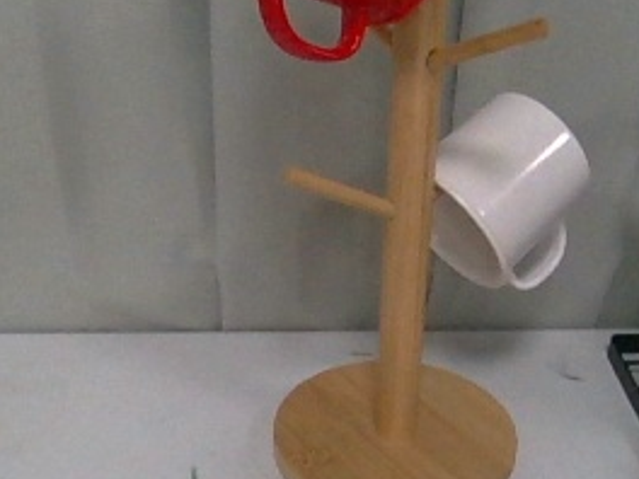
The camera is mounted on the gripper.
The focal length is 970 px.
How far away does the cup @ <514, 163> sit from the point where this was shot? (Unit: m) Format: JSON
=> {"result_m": 0.436}
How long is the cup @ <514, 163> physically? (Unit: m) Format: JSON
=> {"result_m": 0.092}
